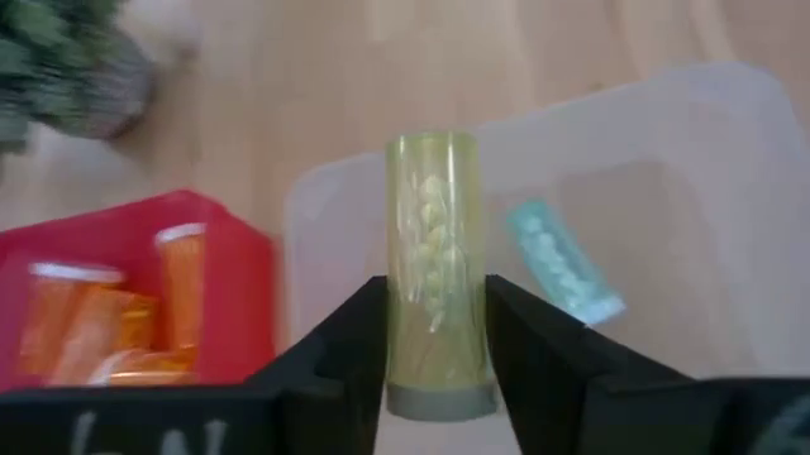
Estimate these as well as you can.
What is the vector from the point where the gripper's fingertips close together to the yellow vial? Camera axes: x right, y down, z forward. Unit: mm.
[-4, -6, -16]
